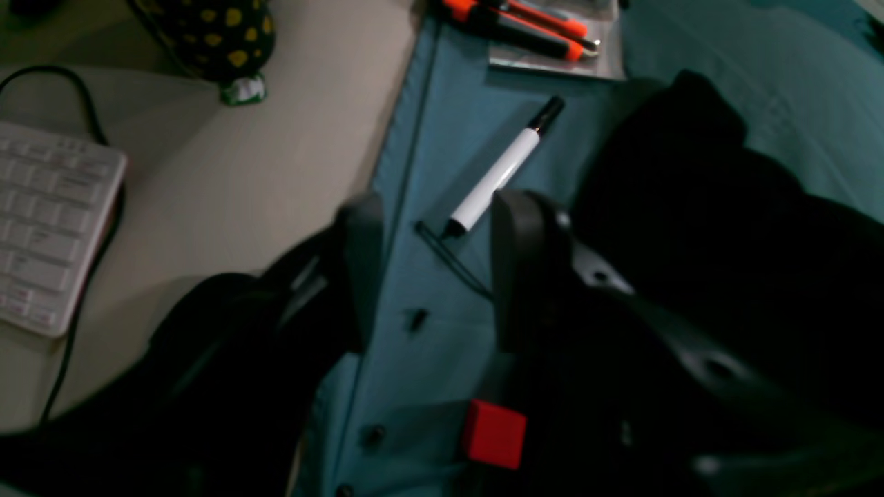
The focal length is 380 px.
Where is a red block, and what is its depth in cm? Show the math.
Location: (492, 440)
Opposite edges: (465, 427), (523, 441)
Size in pixels = sqrt((523 - 465)**2 + (441 - 427)**2) = 60 px
Real size ~ 3.5 cm
Distance from the camera = focal length * real size / size in pixels = 380 * 3.5 / 60 = 22.2 cm
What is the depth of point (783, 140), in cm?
32.5
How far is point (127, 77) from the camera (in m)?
0.27
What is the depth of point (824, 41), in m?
0.36
